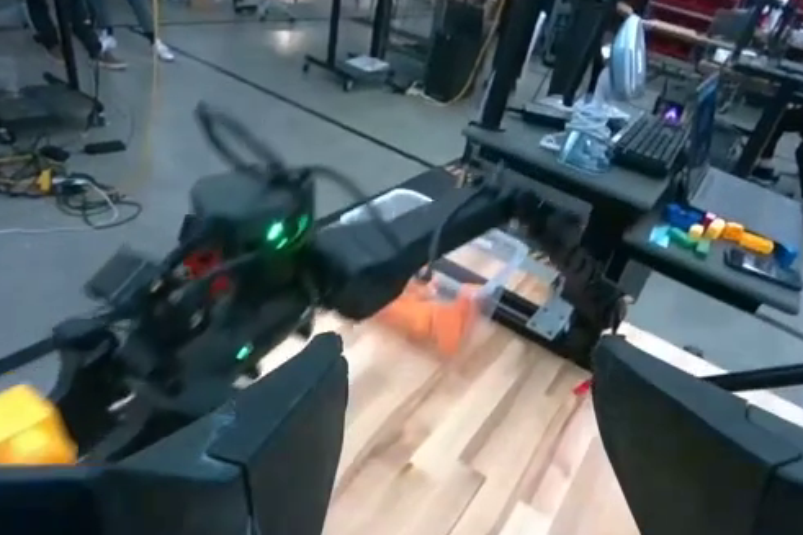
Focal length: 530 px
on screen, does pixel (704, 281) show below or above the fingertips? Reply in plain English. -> In the picture, pixel (704, 281) is above the fingertips.
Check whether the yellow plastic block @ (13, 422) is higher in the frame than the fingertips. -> No.
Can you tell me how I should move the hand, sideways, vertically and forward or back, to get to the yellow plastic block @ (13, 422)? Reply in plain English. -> 230 mm to the left, 120 mm down and 138 mm forward to reach the yellow plastic block @ (13, 422).
